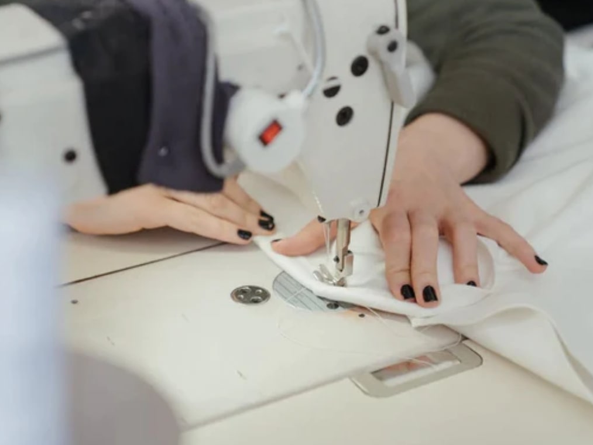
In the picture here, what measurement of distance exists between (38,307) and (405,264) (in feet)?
1.23

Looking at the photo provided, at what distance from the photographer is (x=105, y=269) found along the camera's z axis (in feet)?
2.45

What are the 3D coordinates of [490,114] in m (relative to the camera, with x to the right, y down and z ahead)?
(0.20, -0.11, 0.89)

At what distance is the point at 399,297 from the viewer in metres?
0.68

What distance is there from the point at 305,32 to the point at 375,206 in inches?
6.3

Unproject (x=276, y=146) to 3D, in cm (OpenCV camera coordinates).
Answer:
(-1, -4, 47)

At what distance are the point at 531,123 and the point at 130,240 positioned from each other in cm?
43

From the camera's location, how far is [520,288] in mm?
674

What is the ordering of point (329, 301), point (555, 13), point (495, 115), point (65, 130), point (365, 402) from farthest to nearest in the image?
point (555, 13) > point (495, 115) > point (329, 301) > point (365, 402) > point (65, 130)

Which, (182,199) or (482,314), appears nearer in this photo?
(482,314)

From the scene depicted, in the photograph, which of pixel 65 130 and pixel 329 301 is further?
pixel 329 301

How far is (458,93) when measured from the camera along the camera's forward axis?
2.94 ft

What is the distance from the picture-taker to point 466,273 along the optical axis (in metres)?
0.70

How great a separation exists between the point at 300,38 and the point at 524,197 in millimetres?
374

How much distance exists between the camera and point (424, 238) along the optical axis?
0.73 m

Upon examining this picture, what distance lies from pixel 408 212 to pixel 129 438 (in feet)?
1.07

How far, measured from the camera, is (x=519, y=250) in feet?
2.32

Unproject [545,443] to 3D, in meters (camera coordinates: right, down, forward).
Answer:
(0.16, 0.14, 0.56)

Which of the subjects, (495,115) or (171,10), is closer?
(171,10)

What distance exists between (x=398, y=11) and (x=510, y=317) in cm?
25

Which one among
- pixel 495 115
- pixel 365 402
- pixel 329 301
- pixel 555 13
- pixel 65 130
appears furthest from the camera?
pixel 555 13

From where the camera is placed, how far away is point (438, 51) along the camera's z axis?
40.3 inches

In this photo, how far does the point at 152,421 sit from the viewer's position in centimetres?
56
